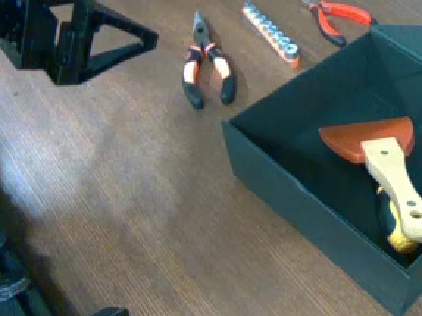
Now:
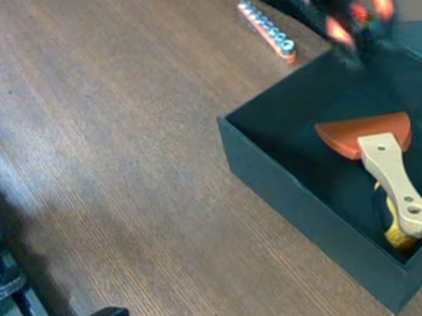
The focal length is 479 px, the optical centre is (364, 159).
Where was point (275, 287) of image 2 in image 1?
[278, 290]
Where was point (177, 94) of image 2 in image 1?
[181, 97]
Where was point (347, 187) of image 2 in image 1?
[350, 191]
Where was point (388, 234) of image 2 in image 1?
[391, 238]
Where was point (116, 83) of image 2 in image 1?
[121, 85]
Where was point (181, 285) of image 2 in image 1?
[184, 288]
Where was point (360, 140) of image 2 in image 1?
[364, 144]
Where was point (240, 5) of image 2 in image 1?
[244, 8]
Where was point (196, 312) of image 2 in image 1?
[198, 314]
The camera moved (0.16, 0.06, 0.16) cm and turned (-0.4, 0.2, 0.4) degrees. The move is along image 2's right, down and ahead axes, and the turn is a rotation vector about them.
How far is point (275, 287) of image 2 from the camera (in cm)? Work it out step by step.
Same point in image 1: (278, 290)
Lens distortion: small
Without the rotation = (278, 290) rotated by (0.4, -0.2, -0.4) degrees = (277, 287)
Disparity in x = 277 − 275 = 2 px, too small to triangulate
Depth by eye ≈ 38.9 cm
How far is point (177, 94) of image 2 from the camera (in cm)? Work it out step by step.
Same point in image 1: (181, 97)
Lens distortion: small
Without the rotation = (181, 97) rotated by (0.4, -0.2, -0.4) degrees = (178, 95)
Disparity in x = 178 − 177 = 1 px, too small to triangulate
Depth by eye ≈ 51.2 cm
